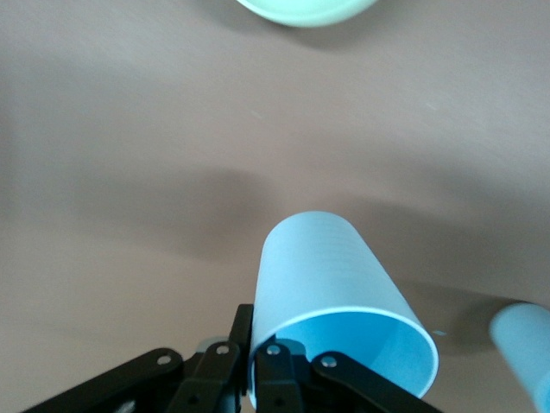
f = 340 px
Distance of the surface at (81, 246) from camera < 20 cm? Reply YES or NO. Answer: NO.
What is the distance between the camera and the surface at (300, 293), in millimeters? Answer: The camera is 122 mm from the surface at (300, 293).
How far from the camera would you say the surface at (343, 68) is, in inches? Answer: That's 10.3 in.
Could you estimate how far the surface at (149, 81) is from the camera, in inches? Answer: Roughly 10.6 in from the viewpoint.
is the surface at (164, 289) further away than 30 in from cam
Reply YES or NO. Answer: NO.
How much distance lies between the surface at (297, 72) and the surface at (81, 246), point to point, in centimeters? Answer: Just about 25.5 cm.
